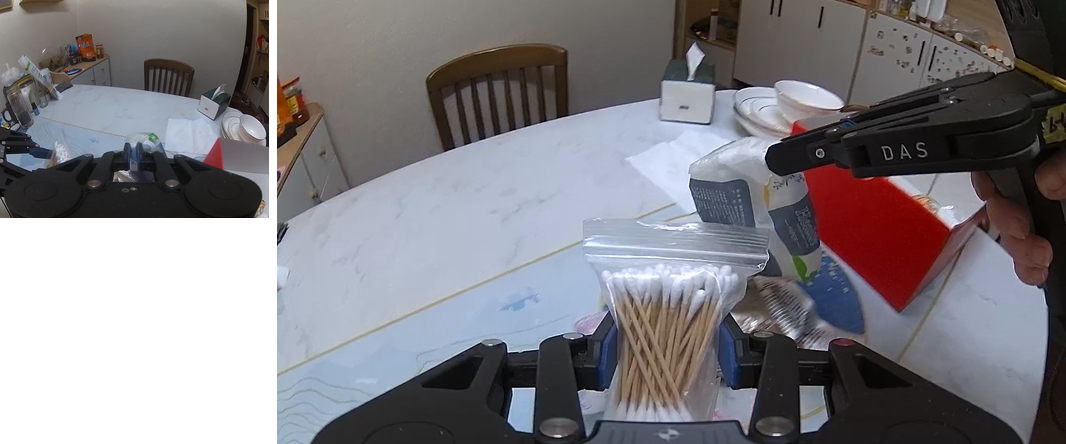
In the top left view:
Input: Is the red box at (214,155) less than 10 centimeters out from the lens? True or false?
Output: False
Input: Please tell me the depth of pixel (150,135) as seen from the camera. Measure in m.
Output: Roughly 0.149 meters
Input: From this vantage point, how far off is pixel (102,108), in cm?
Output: Roughly 50.7 centimeters
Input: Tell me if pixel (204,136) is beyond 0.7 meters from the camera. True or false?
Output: False
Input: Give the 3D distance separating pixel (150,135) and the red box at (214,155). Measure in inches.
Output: Roughly 7.0 inches
